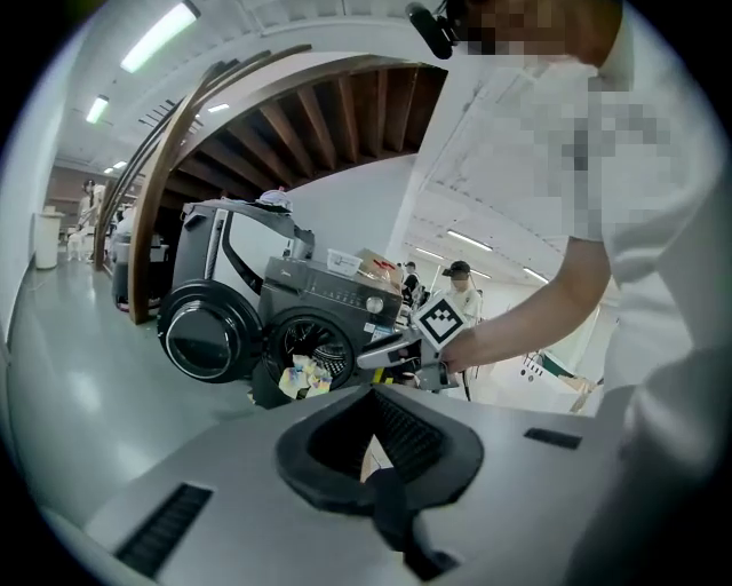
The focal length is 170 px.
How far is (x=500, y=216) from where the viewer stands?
2399 millimetres

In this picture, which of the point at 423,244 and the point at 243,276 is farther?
the point at 423,244

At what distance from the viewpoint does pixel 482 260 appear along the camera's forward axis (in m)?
4.493

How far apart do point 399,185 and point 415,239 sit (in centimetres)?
292.7

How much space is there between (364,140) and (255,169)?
3.959 ft

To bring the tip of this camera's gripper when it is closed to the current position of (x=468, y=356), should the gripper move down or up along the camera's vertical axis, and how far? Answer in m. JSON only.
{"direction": "down", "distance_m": 0.046}

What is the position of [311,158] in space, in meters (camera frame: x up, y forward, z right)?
(1.548, 1.581, -0.650)

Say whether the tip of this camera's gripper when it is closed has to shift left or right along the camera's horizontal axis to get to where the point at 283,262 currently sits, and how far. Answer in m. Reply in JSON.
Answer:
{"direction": "left", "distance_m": 0.367}

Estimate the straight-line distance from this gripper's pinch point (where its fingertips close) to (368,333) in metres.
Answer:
0.582

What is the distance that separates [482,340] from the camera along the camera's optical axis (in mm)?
248

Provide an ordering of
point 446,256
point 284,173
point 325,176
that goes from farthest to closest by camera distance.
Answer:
point 446,256
point 325,176
point 284,173

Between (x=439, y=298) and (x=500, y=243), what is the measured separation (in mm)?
4265

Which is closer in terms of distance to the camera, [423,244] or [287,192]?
[287,192]

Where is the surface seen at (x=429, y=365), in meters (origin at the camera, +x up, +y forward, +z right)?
(-0.113, 0.261, 0.098)

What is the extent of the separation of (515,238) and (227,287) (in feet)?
13.755

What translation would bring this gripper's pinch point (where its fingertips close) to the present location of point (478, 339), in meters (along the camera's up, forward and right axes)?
(-0.018, 0.141, 0.171)

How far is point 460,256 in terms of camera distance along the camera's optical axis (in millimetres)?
4577

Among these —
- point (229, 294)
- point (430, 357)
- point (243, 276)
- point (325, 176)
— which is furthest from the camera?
point (325, 176)

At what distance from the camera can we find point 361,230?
2.024m

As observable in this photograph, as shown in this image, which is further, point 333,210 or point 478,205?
point 478,205

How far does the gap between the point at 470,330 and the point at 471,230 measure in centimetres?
400.1

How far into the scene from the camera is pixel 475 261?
4583mm

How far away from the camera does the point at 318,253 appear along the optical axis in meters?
2.055

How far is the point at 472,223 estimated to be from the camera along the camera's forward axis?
300.9 centimetres

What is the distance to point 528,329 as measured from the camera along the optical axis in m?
0.222

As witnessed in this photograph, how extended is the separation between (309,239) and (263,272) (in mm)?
928

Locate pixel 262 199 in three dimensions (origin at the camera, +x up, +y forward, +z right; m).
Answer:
(0.592, 0.877, -0.656)
